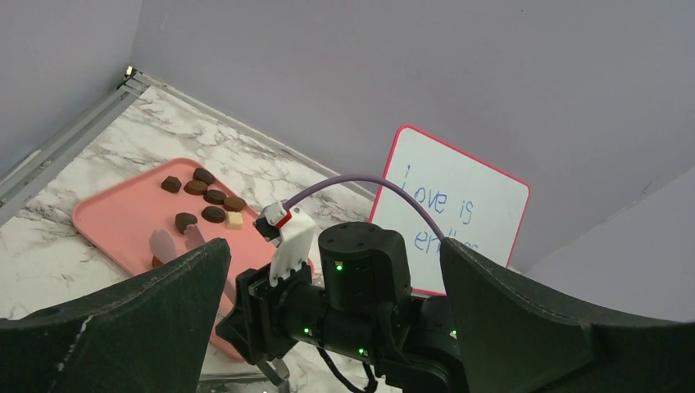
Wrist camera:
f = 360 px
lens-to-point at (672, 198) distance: 0.860 metres
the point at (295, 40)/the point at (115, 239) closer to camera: the point at (115, 239)
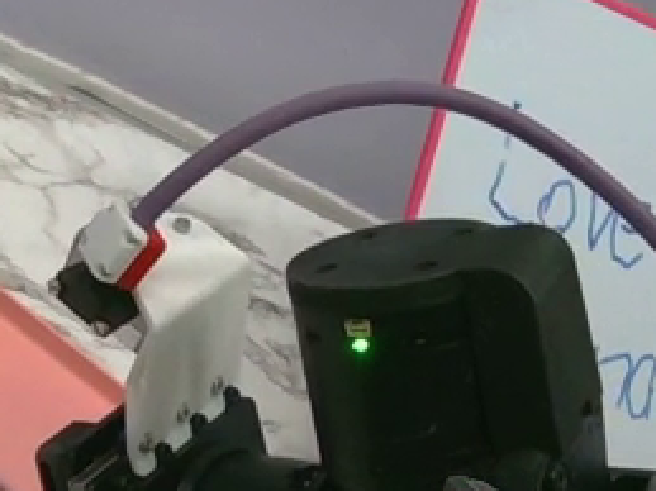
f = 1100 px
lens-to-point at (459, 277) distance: 0.269 metres
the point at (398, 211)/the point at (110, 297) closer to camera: the point at (110, 297)
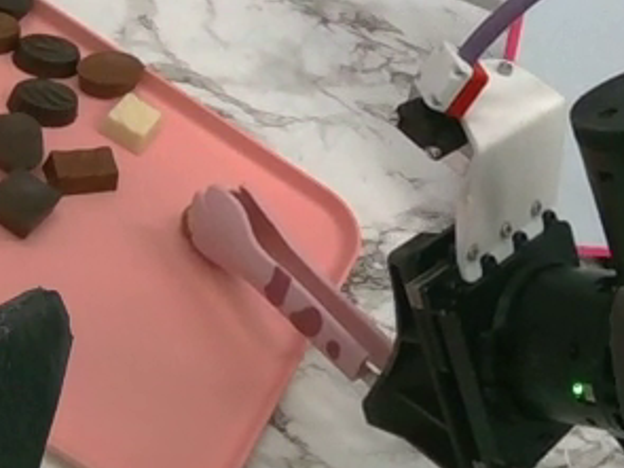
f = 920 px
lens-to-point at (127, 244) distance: 0.483 metres
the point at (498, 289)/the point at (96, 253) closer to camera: the point at (498, 289)
